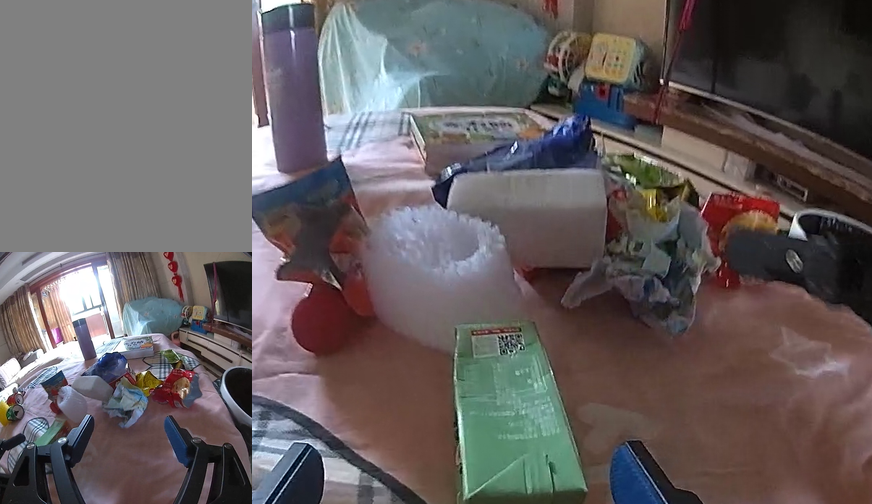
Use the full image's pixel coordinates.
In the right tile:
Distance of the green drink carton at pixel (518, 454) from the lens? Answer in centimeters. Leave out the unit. 10.7
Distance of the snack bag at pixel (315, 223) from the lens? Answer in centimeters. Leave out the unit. 18.9
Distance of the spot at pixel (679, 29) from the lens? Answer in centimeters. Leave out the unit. 127.3
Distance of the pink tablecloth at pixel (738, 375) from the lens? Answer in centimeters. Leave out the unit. 23.0
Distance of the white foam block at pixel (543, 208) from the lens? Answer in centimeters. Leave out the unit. 21.8
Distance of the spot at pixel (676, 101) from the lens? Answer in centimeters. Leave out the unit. 149.4
